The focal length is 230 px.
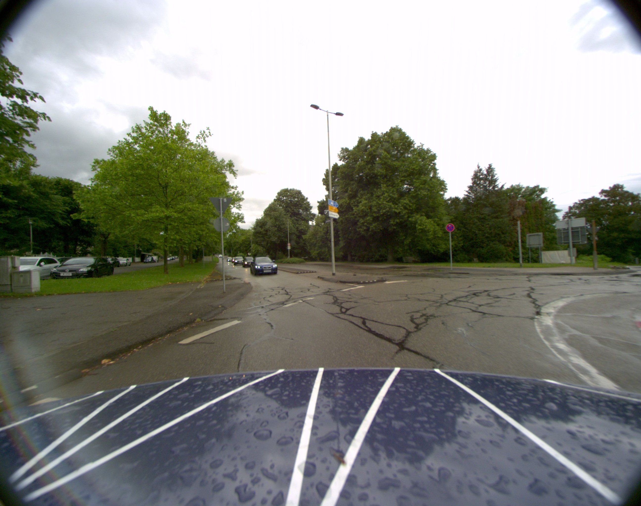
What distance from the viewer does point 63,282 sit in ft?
38.6

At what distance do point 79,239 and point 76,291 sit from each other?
139ft

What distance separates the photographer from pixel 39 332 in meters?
5.00

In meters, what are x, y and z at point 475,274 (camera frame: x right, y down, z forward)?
(9.71, 1.20, 14.20)

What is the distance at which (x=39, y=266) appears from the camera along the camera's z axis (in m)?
13.1

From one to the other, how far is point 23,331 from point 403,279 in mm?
13755

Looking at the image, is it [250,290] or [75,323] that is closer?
[75,323]

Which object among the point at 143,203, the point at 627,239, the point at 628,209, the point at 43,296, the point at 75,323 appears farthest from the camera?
the point at 627,239

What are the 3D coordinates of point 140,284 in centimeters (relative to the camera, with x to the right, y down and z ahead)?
(-998, 161, 1239)

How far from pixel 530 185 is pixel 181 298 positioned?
51.6 m

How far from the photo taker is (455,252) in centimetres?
3142

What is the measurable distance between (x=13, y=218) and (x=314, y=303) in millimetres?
38361

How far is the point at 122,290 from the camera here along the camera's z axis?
1012 centimetres

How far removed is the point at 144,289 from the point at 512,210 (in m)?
37.8

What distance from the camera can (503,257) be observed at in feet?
89.9

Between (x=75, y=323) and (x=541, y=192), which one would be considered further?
(x=541, y=192)

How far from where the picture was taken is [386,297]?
7.78m

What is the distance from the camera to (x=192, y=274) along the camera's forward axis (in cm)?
1884

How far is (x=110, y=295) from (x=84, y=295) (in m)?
0.97

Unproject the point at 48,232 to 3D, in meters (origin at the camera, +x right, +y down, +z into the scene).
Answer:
(-36.61, -3.04, 30.15)

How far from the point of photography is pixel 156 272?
20.6 meters

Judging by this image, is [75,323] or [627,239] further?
[627,239]

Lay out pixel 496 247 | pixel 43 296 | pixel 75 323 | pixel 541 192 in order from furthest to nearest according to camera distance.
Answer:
pixel 541 192 > pixel 496 247 > pixel 43 296 > pixel 75 323
